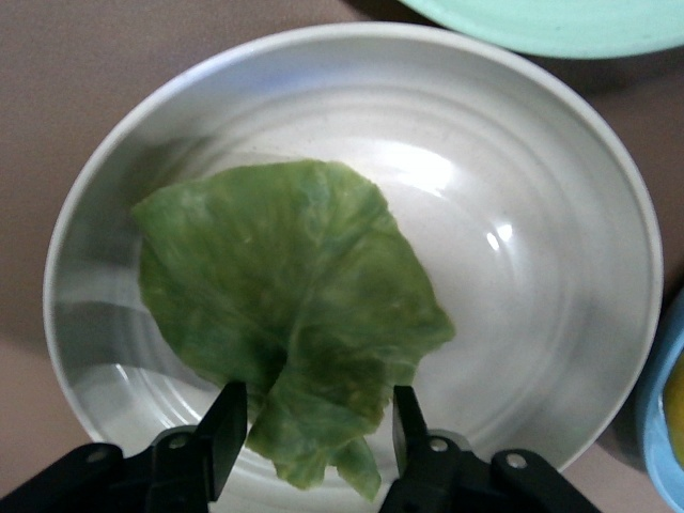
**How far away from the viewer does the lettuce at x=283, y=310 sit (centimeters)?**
13.5 centimeters

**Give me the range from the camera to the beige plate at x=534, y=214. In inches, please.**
5.6 inches

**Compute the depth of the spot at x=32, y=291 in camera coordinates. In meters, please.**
0.145 meters

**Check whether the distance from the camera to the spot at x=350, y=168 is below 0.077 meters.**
no

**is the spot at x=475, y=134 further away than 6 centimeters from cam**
yes

